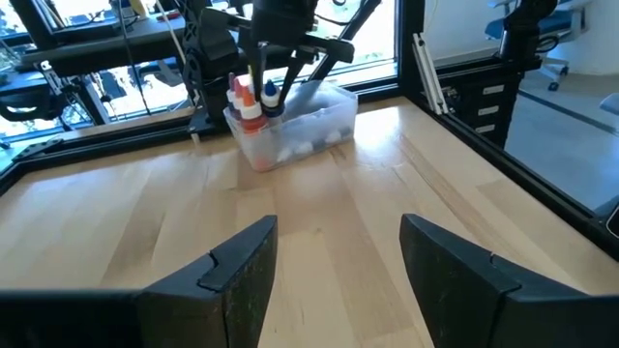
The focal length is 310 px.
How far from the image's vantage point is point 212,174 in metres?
0.46

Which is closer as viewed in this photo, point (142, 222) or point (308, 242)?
point (308, 242)

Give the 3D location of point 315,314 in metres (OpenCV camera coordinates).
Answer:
(0.003, 0.119, 0.271)

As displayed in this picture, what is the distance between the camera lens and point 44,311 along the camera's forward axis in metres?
0.04

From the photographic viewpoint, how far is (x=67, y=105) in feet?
6.60

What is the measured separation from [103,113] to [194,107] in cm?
148.1

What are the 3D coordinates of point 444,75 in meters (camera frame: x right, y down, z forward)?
(0.259, -0.199, 0.612)

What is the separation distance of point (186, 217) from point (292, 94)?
254 mm

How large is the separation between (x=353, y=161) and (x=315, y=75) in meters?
0.20

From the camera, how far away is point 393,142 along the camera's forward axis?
1.557 ft

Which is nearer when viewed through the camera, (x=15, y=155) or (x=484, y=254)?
(x=484, y=254)

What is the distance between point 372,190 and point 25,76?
2012mm

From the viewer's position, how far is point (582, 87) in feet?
8.52

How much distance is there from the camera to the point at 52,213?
17.09 inches

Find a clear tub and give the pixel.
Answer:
(289,130)

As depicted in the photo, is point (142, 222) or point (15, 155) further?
point (15, 155)

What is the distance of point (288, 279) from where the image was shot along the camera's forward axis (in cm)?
29.7

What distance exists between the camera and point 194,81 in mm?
544
